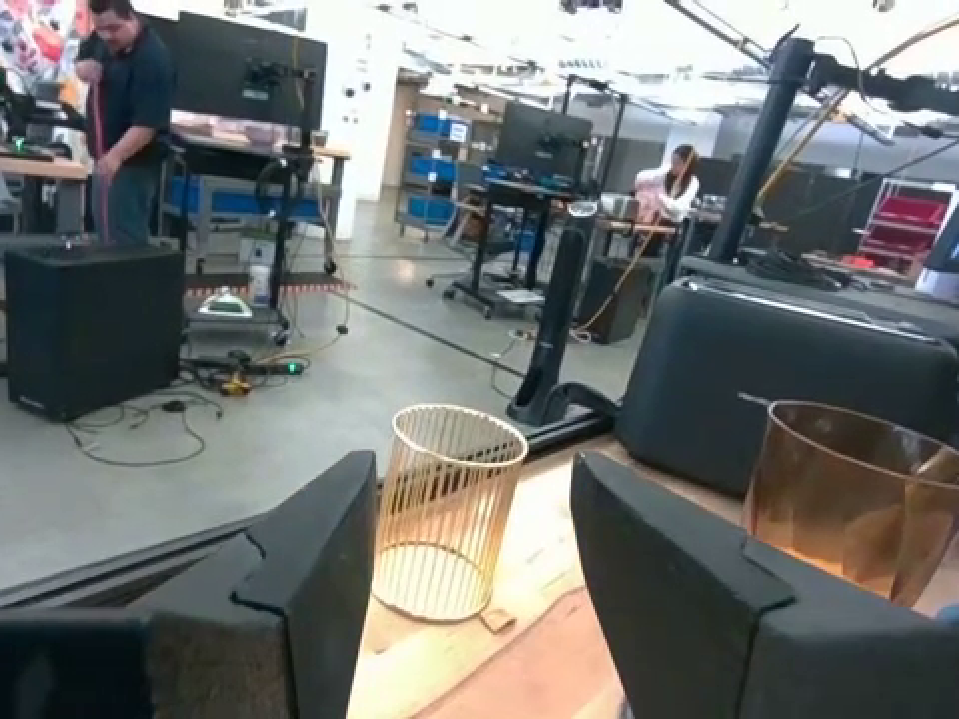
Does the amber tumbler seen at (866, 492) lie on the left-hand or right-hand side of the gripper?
Confirmed: right.
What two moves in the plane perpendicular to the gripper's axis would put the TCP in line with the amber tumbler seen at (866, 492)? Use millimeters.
The in-plane displacement from the gripper axis to the amber tumbler seen at (866, 492) amounts to 174 millimeters right and 84 millimeters down.
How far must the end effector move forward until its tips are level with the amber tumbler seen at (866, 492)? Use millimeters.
The amber tumbler seen at (866, 492) is 135 millimeters ahead.
